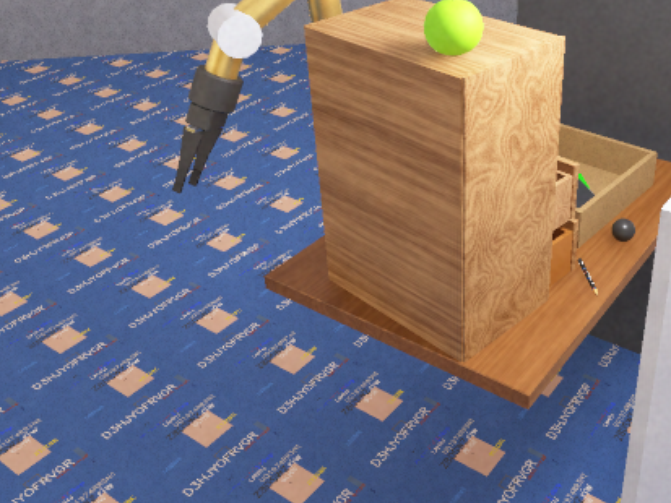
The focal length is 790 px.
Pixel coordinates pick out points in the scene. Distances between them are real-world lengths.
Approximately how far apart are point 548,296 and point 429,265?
10.15 inches

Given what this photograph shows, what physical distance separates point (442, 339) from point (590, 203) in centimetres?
41.1

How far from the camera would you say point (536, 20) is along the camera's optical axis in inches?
71.26

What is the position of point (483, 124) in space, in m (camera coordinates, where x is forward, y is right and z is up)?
(0.993, 0.189, 0.163)

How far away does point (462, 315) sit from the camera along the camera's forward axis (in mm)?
1140

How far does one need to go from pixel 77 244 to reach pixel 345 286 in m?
1.688

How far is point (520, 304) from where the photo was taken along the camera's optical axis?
1232 mm

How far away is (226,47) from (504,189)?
463 mm

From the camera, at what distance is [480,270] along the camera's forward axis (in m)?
1.118

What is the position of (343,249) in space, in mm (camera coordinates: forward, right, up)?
(1314, 15, 4)

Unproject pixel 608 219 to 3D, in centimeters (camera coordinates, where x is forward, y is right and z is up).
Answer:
(145.9, 51.7, 5.8)

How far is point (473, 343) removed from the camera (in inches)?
46.50

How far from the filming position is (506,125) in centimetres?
102.7

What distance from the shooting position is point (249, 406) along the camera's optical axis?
2080mm

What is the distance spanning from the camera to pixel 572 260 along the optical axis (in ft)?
4.329

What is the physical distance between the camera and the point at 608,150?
1.595 metres
